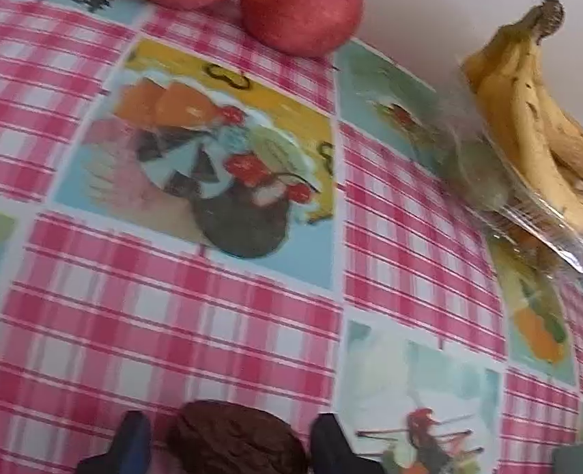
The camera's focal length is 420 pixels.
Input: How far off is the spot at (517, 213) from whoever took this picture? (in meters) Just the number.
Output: 0.251
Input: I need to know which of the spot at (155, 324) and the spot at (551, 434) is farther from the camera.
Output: spot at (551, 434)
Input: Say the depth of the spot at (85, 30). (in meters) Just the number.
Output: 0.180
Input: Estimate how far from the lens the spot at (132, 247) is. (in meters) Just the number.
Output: 0.140
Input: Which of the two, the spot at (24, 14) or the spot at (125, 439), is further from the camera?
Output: spot at (24, 14)
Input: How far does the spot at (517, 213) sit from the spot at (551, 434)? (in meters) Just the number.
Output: 0.152
